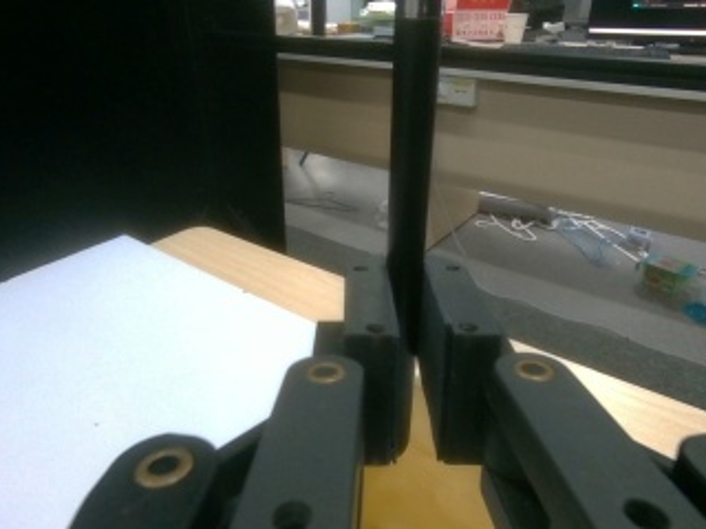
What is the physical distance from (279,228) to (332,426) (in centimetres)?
131.1

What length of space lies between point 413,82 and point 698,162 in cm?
137.3

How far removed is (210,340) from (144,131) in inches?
33.19

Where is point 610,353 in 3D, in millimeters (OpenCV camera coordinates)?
(725, 252, 1338)

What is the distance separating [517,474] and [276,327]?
1.094 feet

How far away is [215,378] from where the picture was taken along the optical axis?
0.337 m

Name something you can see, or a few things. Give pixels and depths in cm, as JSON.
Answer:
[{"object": "pen", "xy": [413, 142], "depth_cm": 9.1}]

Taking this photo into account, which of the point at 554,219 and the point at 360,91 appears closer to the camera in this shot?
the point at 360,91

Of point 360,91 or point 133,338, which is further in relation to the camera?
point 360,91

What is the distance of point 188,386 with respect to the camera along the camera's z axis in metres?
0.330

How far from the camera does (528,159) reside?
4.510ft

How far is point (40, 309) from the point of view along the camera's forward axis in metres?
0.409

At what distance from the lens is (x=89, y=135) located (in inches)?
36.81

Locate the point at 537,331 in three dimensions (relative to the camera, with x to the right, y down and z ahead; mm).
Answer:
(549, 201, 1421)

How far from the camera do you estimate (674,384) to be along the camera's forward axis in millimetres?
1233

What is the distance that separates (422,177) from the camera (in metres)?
0.093

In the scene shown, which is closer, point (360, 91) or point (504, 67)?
point (504, 67)

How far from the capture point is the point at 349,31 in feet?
5.223
